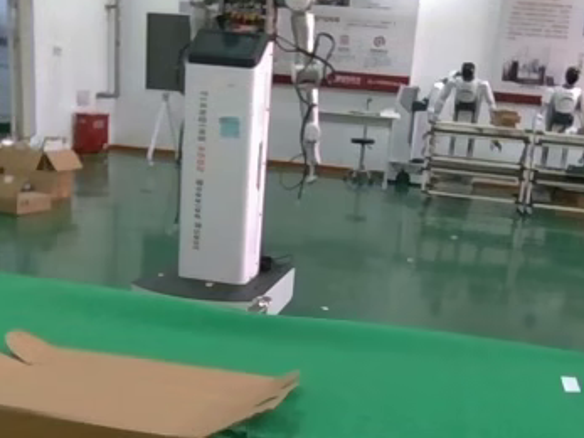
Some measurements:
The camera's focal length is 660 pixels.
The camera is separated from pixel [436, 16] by 644.2 centimetres.
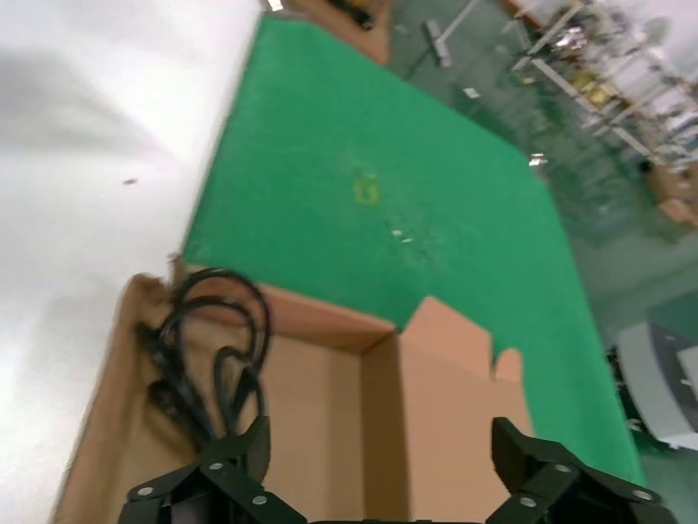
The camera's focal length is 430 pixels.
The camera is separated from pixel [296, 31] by 61.3 centimetres.
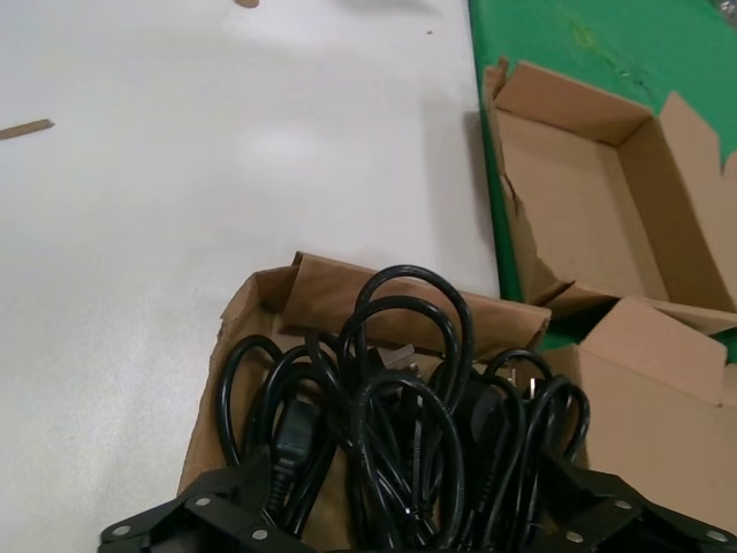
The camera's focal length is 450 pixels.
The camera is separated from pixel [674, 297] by 42.4 centimetres.
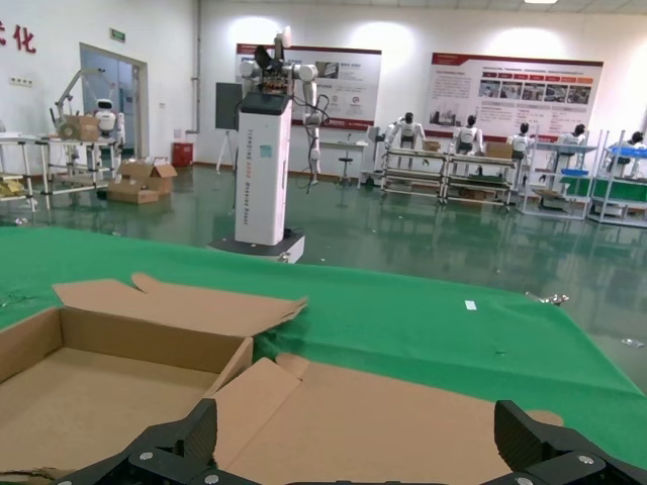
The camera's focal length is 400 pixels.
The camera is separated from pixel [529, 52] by 592.9 centimetres.
